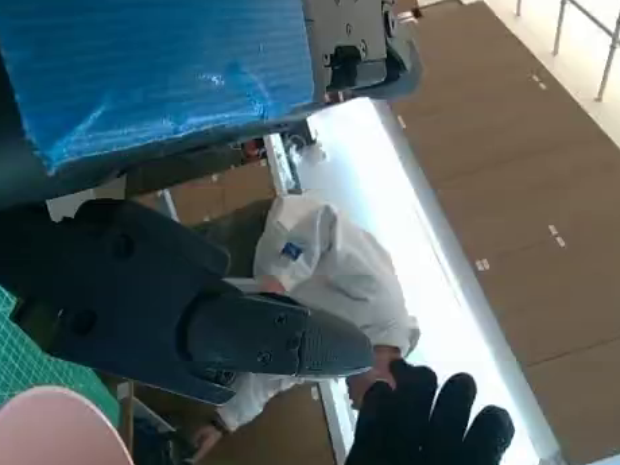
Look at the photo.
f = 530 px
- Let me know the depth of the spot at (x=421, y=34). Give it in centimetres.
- Roughly 331.2 cm.
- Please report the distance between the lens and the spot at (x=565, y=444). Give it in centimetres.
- Depth: 164.2 cm.
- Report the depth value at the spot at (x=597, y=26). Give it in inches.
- The camera is 120.4 in from the spot at (x=597, y=26).
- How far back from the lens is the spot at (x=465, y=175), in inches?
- The spot at (x=465, y=175) sits about 97.1 in away.
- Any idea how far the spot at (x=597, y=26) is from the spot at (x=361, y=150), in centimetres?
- That's roughly 158.3 cm.
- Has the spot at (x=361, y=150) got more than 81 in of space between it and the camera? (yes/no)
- yes
